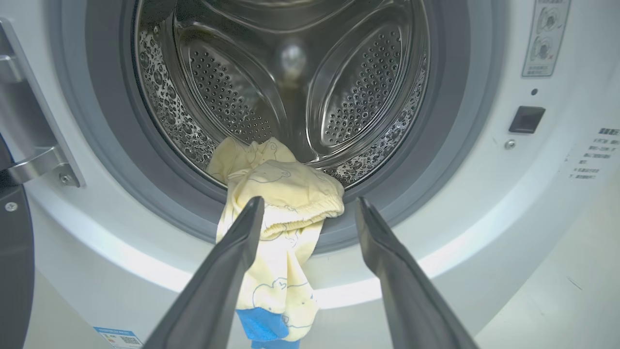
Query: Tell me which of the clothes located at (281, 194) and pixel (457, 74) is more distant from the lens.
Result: clothes located at (281, 194)
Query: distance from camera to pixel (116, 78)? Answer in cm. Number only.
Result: 20.0
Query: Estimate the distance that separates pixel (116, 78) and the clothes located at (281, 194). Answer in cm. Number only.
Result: 19.1
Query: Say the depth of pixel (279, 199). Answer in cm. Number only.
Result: 26.8
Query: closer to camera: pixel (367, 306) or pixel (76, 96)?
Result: pixel (76, 96)
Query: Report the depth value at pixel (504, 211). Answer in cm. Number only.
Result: 22.0
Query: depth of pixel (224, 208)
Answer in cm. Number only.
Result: 26.2
